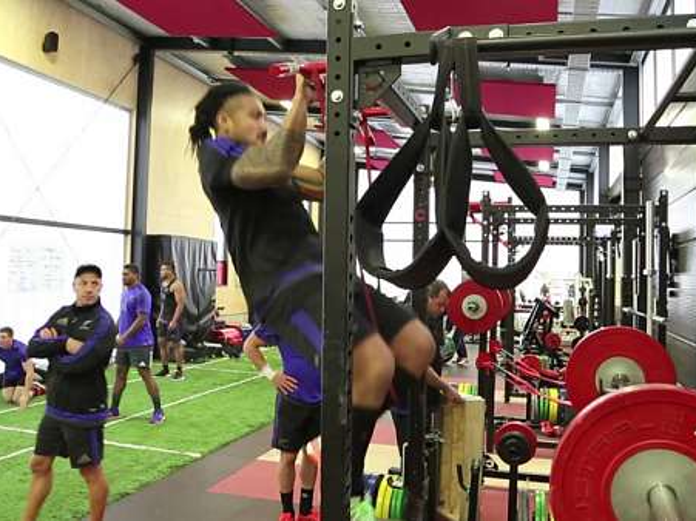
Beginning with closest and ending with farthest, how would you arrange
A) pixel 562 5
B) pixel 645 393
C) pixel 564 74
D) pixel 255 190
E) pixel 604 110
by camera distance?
pixel 645 393
pixel 255 190
pixel 562 5
pixel 564 74
pixel 604 110

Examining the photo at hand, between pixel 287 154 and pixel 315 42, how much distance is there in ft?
25.0

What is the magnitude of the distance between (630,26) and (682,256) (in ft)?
17.1

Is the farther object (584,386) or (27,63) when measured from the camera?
(27,63)

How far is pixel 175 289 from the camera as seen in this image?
292 inches

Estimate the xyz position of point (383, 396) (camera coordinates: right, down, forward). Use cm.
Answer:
(8, 32, 152)

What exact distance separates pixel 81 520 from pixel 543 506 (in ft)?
7.51

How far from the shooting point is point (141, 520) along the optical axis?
3.38 meters

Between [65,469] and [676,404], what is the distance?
393 centimetres

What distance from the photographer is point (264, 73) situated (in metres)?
8.05

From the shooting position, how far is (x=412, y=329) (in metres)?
1.75

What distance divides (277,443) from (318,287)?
176 cm

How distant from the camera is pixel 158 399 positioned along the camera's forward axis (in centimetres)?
540

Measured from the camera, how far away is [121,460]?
4.39 meters

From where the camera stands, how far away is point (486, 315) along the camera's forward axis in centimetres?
461

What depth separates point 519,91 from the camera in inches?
318

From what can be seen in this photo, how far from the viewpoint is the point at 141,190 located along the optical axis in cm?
950

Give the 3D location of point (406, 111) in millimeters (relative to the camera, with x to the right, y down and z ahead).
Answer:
(177, -448, 1969)

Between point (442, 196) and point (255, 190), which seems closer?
point (442, 196)

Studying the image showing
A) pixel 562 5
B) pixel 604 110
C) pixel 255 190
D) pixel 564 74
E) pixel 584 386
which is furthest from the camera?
pixel 604 110

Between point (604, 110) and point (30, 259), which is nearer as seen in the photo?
point (30, 259)

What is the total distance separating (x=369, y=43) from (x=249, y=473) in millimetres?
3441

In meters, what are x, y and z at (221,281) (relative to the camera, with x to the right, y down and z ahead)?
(-2.35, 0.39, 12.26)
